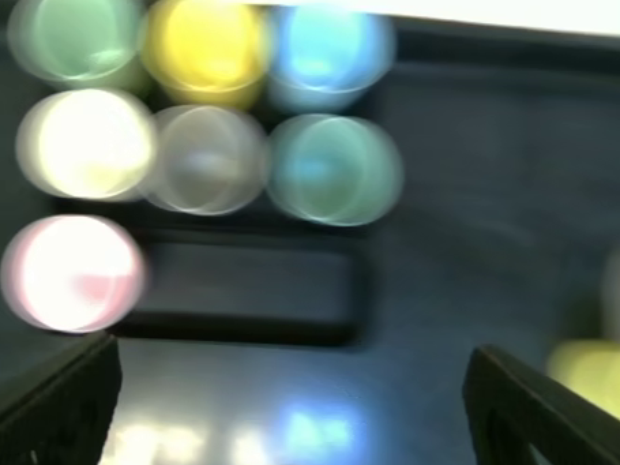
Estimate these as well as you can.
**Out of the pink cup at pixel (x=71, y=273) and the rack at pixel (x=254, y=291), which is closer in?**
The pink cup is closest.

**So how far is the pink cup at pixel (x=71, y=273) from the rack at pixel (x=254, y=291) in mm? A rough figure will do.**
Just about 150 millimeters.

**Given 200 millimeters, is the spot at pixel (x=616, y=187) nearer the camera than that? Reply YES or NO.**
NO

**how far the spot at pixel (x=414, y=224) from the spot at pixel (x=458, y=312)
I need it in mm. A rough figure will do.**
87 millimeters

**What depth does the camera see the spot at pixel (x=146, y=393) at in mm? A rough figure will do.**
352 millimeters from the camera.

